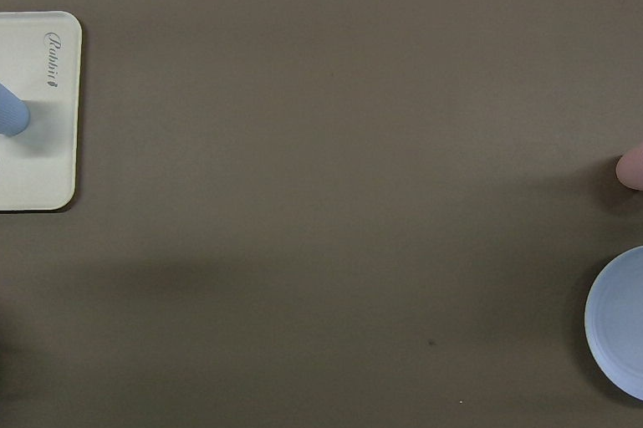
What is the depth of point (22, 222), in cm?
85.0
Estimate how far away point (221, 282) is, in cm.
84.4
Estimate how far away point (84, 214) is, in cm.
85.0
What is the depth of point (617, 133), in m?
0.87
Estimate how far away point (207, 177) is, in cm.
86.0
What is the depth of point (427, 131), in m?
0.87
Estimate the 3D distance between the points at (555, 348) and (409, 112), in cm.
40.9
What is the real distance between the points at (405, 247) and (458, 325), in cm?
13.8
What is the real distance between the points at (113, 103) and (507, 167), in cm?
60.8
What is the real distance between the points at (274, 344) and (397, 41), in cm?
49.7
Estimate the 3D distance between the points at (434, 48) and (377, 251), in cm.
32.4
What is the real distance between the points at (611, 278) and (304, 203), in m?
0.46
